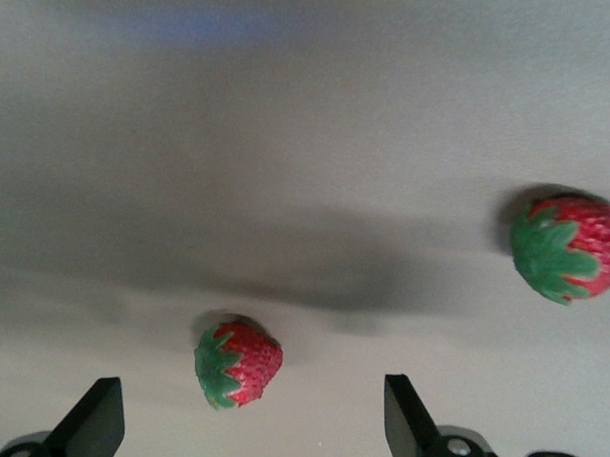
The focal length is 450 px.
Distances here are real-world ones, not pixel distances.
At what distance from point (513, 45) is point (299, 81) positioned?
56 millimetres

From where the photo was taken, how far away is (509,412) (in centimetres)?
21.6

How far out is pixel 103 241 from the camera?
16.2 centimetres

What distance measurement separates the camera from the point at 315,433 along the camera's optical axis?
237mm

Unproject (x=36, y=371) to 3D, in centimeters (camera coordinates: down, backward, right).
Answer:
(7.2, -21.7, -13.6)

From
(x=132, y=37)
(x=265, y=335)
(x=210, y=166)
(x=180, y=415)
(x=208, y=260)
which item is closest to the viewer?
(x=132, y=37)

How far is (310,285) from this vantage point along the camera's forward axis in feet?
0.56

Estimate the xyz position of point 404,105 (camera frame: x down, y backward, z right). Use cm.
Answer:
(-3.5, -12.6, 2.8)

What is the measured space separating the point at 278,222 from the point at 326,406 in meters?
0.11

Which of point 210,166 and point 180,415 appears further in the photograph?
point 180,415

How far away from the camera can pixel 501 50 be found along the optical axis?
0.380 feet

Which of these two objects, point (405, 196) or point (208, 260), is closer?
point (405, 196)

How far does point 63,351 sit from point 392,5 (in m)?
0.20

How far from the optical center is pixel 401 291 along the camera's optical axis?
0.559 ft

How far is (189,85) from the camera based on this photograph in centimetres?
12.4

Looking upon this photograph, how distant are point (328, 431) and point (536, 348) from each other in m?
0.11

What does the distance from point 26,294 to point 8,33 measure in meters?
0.11

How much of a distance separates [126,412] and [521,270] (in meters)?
0.21

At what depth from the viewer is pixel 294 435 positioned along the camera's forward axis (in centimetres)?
23.9

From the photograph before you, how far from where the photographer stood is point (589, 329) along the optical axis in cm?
17.8

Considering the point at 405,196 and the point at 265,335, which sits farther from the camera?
the point at 265,335

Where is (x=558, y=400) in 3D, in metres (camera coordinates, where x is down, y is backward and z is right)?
(0.078, -0.207, 0.116)

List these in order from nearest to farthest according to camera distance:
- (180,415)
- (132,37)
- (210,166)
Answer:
1. (132,37)
2. (210,166)
3. (180,415)
